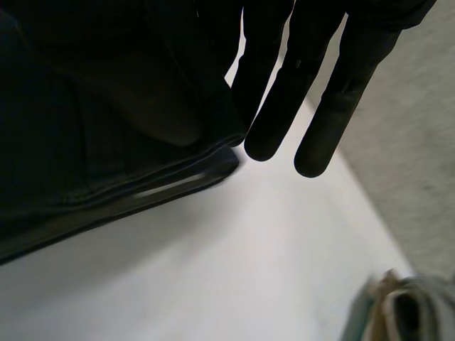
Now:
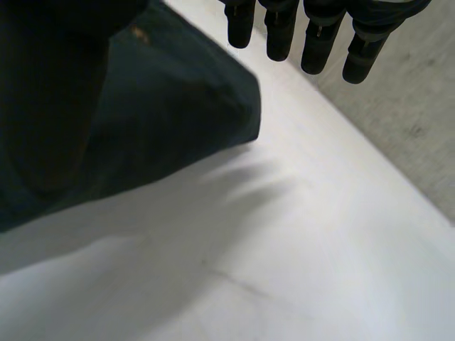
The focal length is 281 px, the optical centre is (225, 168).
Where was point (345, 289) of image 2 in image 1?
[244, 220]
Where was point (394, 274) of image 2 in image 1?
[294, 219]
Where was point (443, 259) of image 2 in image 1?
[344, 218]
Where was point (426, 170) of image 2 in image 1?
[355, 147]
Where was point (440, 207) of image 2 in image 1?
[360, 180]
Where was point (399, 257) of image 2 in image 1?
[304, 208]
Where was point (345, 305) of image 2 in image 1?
[241, 230]
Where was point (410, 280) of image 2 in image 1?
[306, 225]
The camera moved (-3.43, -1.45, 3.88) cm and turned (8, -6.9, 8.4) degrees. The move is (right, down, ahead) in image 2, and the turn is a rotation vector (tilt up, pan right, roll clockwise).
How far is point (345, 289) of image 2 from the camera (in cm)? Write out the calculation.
In image 1: (244, 220)
Lens distortion: small
With the camera's turn undone = (244, 220) rotated by (-8, 6.9, -8.4) degrees = (291, 257)
Parallax in x = 291 - 345 = -54 px
Pixels from centre = 291 - 225 = 66 px
Depth = (focal length × move right - pixels from centre × move ahead) / parallax = (281 × (-3.43) - 66 × 3.88) / (-54) = (-963.83 - 256.08) / (-54) = -1219.91 / (-54) = 22.6 cm
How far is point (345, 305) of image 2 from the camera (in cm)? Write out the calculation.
In image 1: (241, 230)
Lens distortion: small
With the camera's turn undone = (241, 230) rotated by (-8, 6.9, -8.4) degrees = (289, 268)
Parallax in x = 289 - 345 = -56 px
Pixels from centre = 289 - 225 = 64 px
Depth = (focal length × move right - pixels from centre × move ahead) / parallax = (281 × (-3.43) - 64 × 3.88) / (-56) = (-963.83 - 248.32) / (-56) = -1212.15 / (-56) = 21.6 cm
